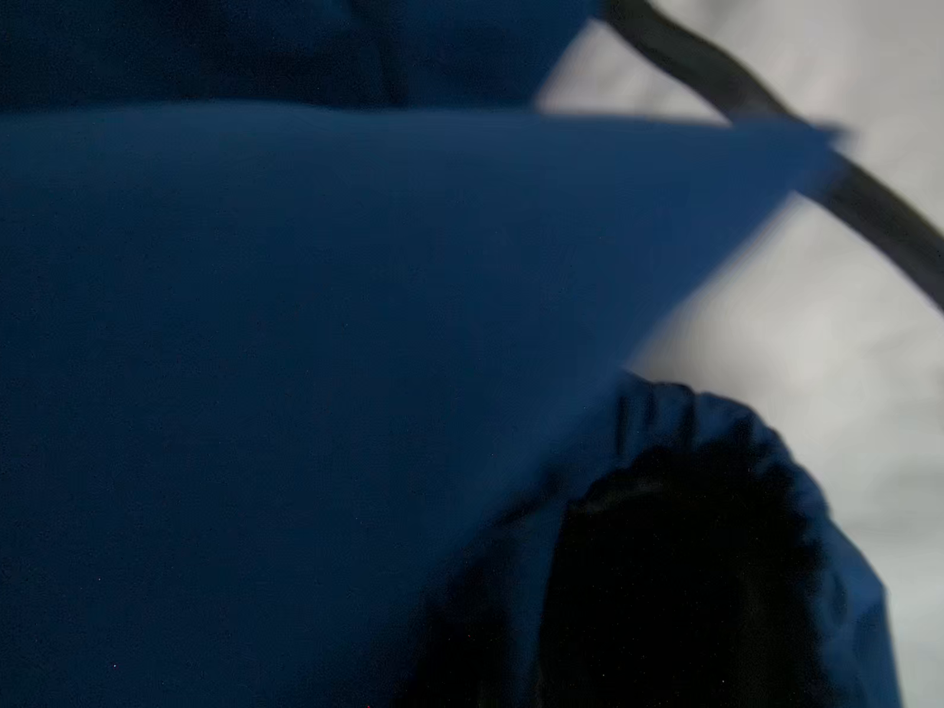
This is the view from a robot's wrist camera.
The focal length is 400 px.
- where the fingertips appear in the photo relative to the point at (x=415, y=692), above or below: above
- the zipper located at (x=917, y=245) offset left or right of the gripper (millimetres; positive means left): -99
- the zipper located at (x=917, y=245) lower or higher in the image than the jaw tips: higher
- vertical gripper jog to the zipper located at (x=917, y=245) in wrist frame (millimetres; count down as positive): -65
